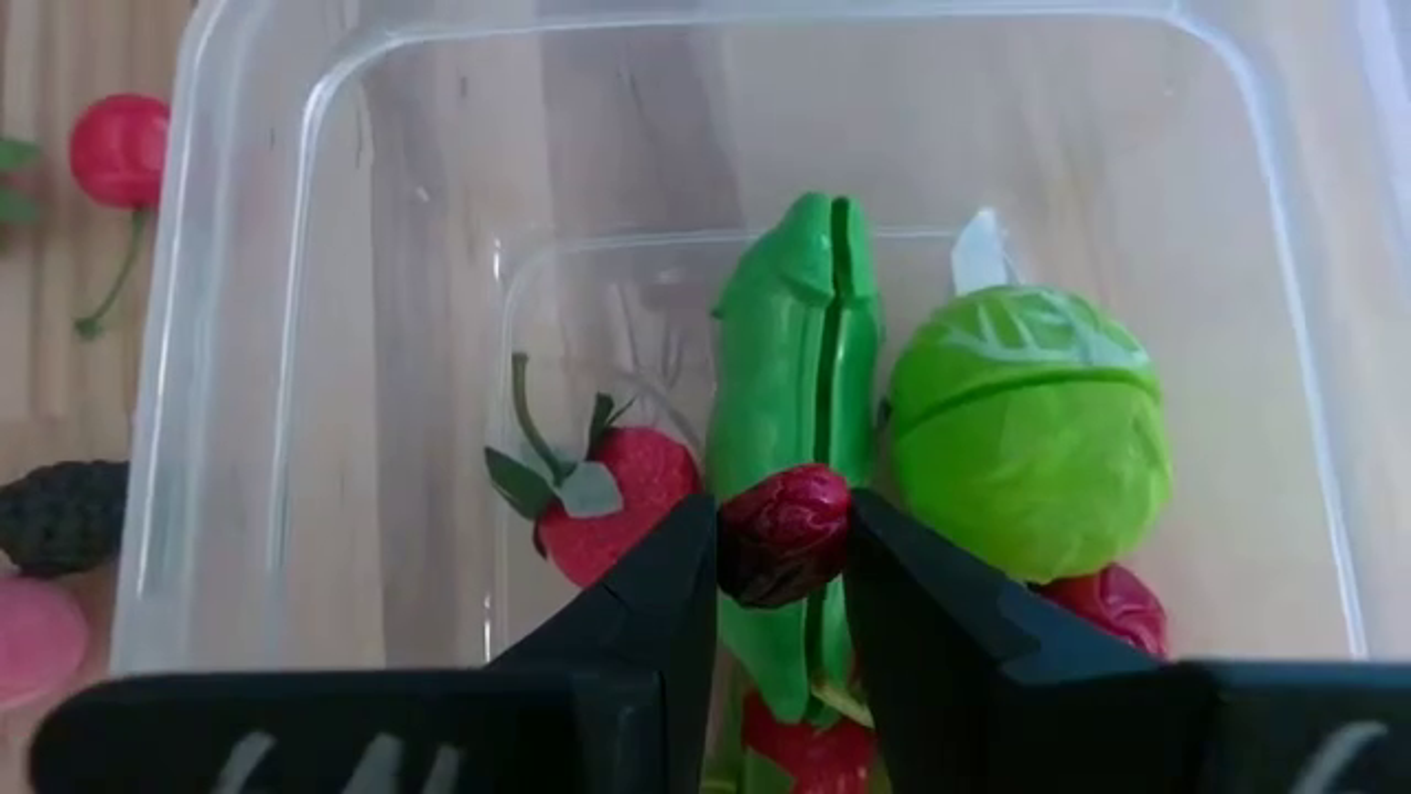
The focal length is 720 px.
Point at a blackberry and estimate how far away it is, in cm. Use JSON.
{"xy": [67, 503], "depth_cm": 13.6}
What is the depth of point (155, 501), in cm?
14.3
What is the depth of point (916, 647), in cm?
7.3
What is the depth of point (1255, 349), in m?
0.159
